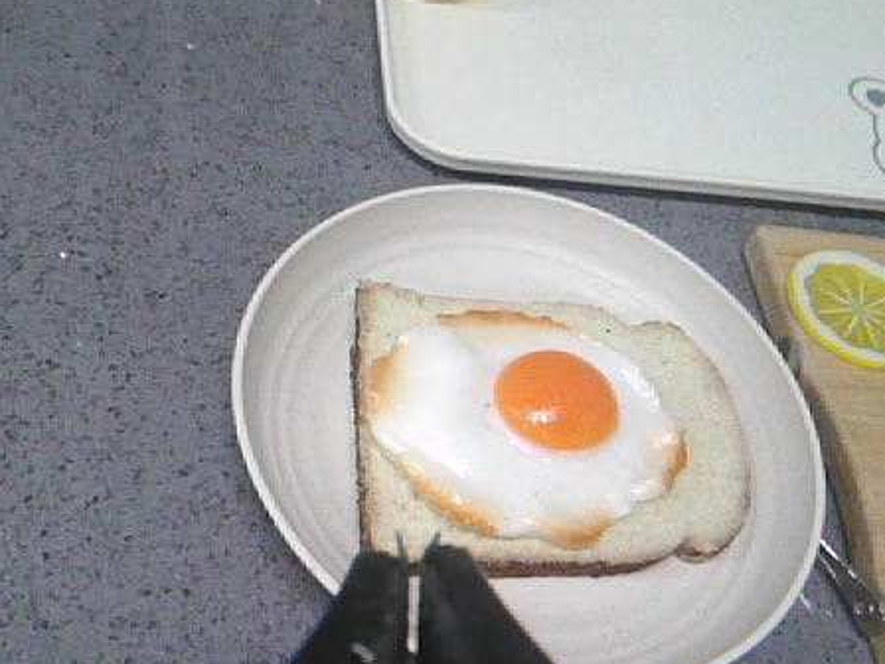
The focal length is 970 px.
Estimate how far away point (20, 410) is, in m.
0.305
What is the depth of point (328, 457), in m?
0.316
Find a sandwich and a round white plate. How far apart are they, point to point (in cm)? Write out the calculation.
Sandwich: at (538, 421), depth ≈ 31.2 cm
Round white plate: at (301, 352), depth ≈ 33.4 cm
Offset across the image ≈ 8.2 cm
Depth offset = 33.4 − 31.2 = 2.2 cm
Total distance = √(offset across the image² + depth offset²) = √(8.2² + 2.2²) = 8.5 cm
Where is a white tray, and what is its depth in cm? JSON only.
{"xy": [666, 76], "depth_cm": 49.2}
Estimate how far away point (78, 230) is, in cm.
35.3
